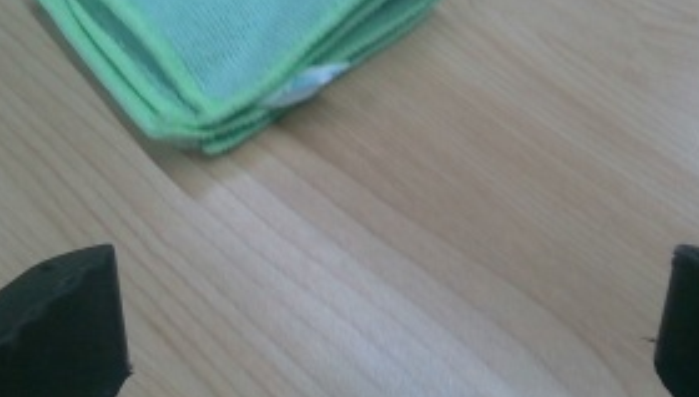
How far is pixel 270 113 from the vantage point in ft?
0.618

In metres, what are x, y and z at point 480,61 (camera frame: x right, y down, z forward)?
(0.050, -0.052, 0.211)

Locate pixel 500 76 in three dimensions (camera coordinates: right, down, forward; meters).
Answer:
(0.056, -0.045, 0.206)

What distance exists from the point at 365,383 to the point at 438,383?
1.9 centimetres

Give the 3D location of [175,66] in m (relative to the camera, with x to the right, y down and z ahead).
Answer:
(-0.057, -0.043, 0.179)

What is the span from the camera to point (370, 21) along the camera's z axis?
0.655 feet

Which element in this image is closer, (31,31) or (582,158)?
(582,158)

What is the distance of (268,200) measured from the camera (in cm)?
17.3

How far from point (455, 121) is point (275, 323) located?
95 millimetres

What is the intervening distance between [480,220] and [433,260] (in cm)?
2.1

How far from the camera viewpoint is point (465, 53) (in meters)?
0.213

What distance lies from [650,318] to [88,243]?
16.8 centimetres

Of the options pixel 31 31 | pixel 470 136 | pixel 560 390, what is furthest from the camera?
pixel 31 31

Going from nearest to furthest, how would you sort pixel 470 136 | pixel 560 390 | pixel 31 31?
pixel 560 390, pixel 470 136, pixel 31 31

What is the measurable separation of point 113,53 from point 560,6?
0.176 m

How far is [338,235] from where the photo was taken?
6.58 inches

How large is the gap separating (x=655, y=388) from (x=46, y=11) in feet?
0.838

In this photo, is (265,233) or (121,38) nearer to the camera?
(265,233)

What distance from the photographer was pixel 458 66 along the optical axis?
20.9 cm

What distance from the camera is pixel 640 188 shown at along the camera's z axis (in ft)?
0.589

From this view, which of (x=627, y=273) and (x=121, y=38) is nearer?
(x=627, y=273)

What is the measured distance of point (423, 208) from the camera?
17.3 centimetres

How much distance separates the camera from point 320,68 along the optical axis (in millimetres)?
187
